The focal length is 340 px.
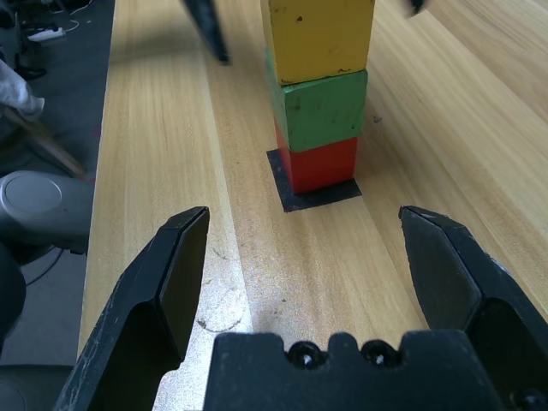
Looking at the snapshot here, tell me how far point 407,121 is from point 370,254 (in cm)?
11.6

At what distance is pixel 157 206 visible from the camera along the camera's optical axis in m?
0.220

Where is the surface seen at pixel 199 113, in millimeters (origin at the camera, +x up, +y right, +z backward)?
(74, -55, -272)

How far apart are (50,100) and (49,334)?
113.6 centimetres

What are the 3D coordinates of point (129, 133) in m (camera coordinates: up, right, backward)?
(0.057, -0.110, -0.266)

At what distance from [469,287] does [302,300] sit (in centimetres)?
10.5

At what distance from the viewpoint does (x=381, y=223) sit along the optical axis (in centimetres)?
19.6

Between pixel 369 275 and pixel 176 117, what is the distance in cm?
19.2

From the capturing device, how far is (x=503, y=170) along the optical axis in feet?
0.685

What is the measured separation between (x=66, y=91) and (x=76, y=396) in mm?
1905

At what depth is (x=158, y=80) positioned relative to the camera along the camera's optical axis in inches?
11.96

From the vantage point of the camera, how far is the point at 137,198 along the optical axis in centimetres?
22.5

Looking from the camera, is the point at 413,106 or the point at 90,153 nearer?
the point at 413,106

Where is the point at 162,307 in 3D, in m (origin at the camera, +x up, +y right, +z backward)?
(-0.026, -0.026, -0.083)

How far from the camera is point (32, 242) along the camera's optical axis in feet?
1.320

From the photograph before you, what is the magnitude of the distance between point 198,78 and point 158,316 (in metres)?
0.262

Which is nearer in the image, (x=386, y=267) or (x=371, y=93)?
(x=386, y=267)

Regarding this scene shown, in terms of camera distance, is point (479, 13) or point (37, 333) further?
point (37, 333)

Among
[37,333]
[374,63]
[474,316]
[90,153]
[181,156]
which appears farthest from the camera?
[90,153]

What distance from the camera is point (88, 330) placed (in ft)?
0.573

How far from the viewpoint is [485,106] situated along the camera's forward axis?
244 mm

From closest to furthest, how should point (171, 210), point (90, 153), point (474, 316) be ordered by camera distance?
1. point (474, 316)
2. point (171, 210)
3. point (90, 153)

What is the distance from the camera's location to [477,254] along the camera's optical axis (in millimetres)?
83
